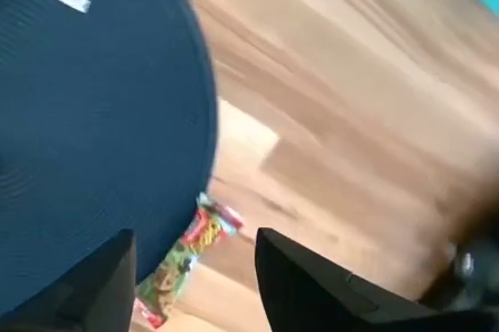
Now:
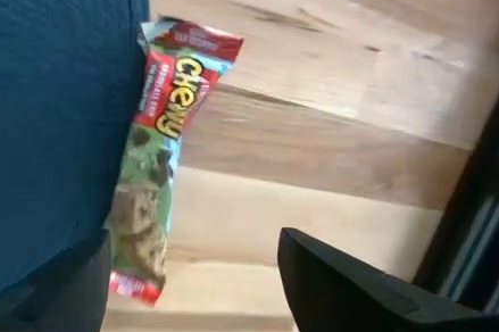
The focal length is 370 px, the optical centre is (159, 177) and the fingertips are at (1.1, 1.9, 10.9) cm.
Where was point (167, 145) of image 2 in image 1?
[191, 256]
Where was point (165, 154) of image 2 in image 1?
[188, 260]
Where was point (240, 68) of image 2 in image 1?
[241, 233]
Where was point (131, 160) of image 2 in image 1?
[171, 256]
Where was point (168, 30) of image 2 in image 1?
[211, 204]
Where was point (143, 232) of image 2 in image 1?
[165, 291]
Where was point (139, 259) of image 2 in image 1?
[158, 303]
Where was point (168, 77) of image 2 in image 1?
[202, 228]
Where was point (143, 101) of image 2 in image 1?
[187, 231]
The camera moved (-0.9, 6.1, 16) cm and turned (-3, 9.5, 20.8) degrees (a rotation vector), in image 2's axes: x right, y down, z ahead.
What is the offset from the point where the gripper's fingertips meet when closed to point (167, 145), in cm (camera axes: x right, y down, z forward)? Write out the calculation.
Same point in image 1: (191, 256)
Lens distortion: small
Corrected for the turn = (191, 256) rotated by (3, -9.5, -20.8) degrees = (153, 231)
Parallax in y = 231 − 145 = 86 px
Pixels from centre = 231 − 177 = 54 px
Depth = (focal length × move down − pixels from centre × move ahead) / parallax = (370 × 6.1 − 54 × 16) / 86 = (2257 − 864) / 86 = 1393 / 86 = 16.2 cm
Right of the camera = (x − centre x) × depth / focal length = (167 − 159) × 16.2 / 370 = 0.4 cm
Down from the camera = (y − centre y) × depth / focal length = (145 − 177) × 16.2 / 370 = -1.4 cm
Offset = (right, down, depth) − fingertips = (0.4, -1.4, 16.2) − (1.1, 1.9, 10.9) = (-0.7, -3.3, 5.3) cm
Between the fingers? no
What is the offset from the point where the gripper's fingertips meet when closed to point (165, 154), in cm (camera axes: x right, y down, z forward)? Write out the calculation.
Same point in image 1: (188, 260)
Lens distortion: small
Corrected for the turn = (188, 260) rotated by (3, -9.5, -20.8) degrees = (152, 235)
Parallax in y = 235 − 154 = 81 px
Pixels from centre = 235 − 177 = 58 px
Depth = (focal length × move down − pixels from centre × move ahead) / parallax = (370 × 6.1 − 58 × 16) / 81 = (2257 − 928) / 81 = 1329 / 81 = 16.4 cm
Right of the camera = (x − centre x) × depth / focal length = (165 − 159) × 16.4 / 370 = 0.3 cm
Down from the camera = (y − centre y) × depth / focal length = (154 − 177) × 16.4 / 370 = -1.0 cm
Offset = (right, down, depth) − fingertips = (0.3, -1.0, 16.4) − (1.1, 1.9, 10.9) = (-0.8, -2.9, 5.5) cm
Between the fingers? no
